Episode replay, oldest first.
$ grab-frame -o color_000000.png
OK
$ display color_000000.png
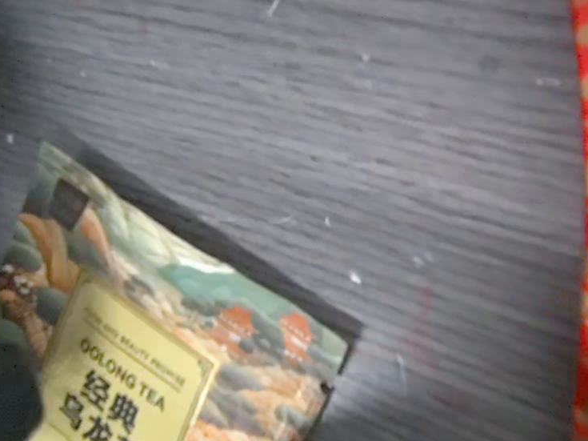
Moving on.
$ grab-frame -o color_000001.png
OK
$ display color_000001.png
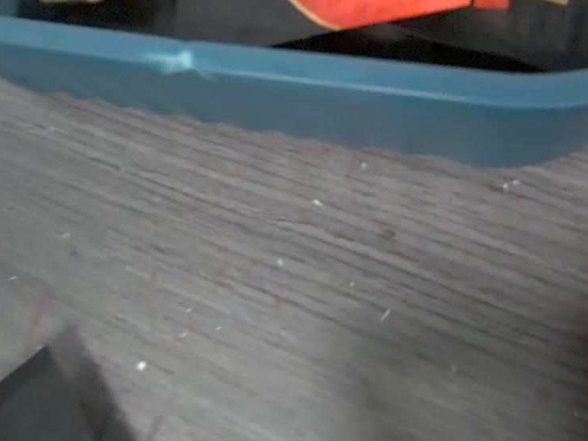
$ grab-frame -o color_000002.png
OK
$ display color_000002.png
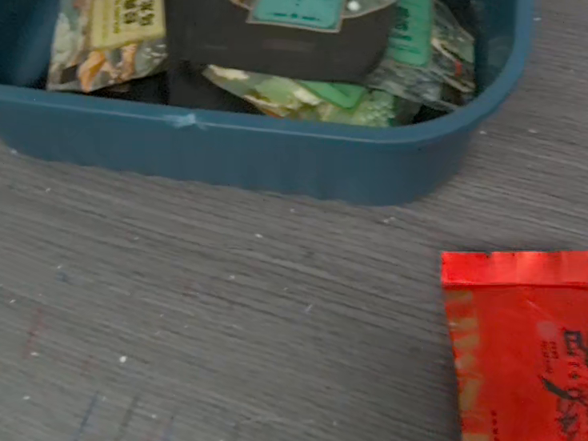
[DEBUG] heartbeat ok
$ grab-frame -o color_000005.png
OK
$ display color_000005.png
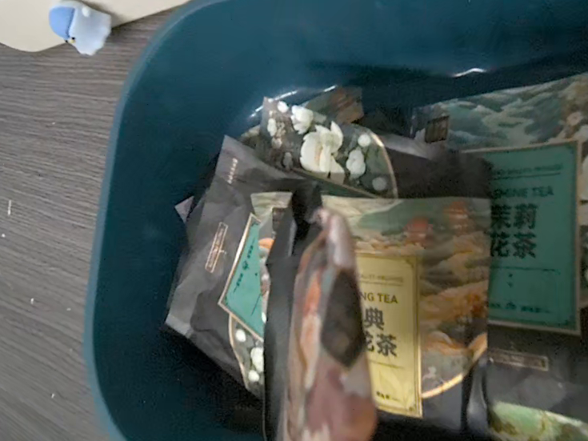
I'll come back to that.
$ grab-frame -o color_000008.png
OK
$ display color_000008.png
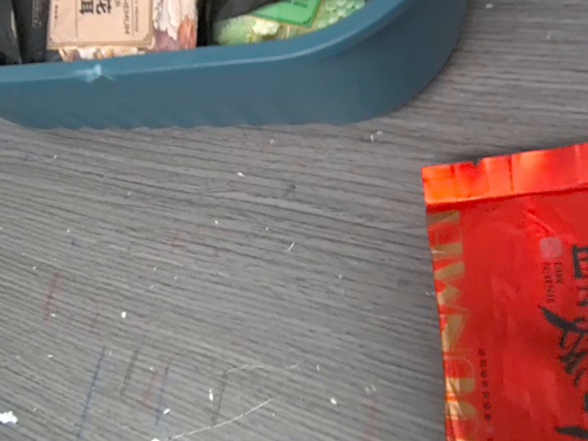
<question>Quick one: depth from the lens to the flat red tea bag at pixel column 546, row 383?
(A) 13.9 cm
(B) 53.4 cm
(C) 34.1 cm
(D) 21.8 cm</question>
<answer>(A)</answer>
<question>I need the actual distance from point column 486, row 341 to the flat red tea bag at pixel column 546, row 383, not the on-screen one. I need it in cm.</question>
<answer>1.8 cm</answer>
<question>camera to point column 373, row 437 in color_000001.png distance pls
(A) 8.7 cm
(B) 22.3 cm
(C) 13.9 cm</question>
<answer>(C)</answer>
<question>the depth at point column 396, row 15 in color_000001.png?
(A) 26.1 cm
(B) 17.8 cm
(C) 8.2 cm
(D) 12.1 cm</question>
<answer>(D)</answer>
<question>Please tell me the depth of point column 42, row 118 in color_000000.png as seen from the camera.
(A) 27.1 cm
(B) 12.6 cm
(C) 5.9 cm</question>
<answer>(B)</answer>
